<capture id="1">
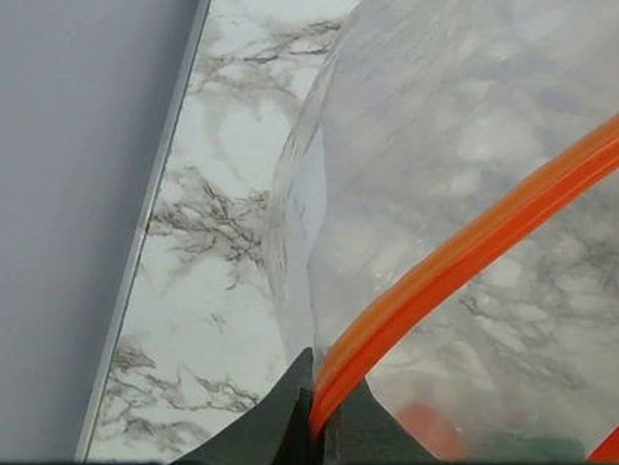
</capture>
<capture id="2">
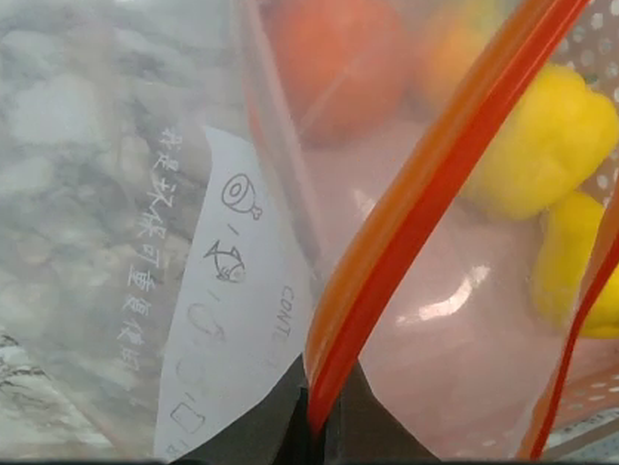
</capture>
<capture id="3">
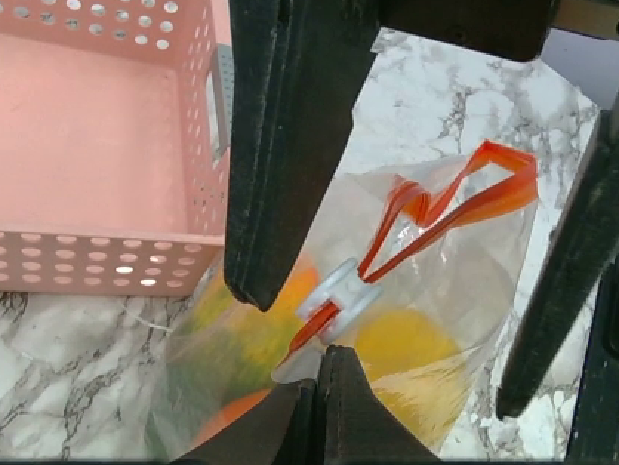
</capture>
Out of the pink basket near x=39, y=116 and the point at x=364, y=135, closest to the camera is the pink basket near x=39, y=116.
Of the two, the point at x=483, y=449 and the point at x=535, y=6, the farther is the point at x=483, y=449.
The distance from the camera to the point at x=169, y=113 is forty-four centimetres.
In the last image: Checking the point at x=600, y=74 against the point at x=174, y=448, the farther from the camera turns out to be the point at x=600, y=74.
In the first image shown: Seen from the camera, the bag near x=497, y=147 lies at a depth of forty-one centimetres.
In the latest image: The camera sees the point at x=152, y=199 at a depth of thirty-nine centimetres.
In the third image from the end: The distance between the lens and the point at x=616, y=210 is thirty-seven centimetres.
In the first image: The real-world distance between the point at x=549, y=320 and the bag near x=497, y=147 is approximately thirteen centimetres.
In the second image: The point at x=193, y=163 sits thirty-four centimetres from the camera.
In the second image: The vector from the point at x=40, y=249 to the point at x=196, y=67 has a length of thirteen centimetres.
